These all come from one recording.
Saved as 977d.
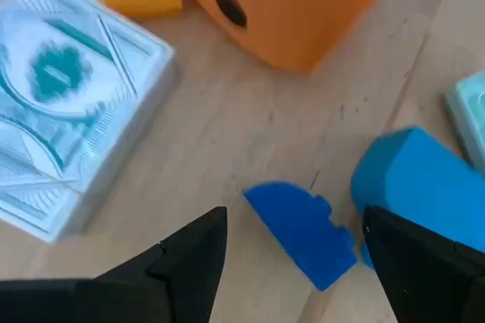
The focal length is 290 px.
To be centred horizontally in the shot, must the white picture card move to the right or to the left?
right
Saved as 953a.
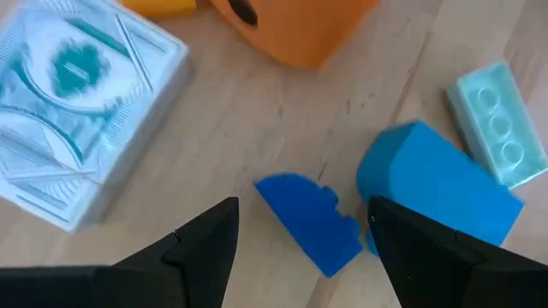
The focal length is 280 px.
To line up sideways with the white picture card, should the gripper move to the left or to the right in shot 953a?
left
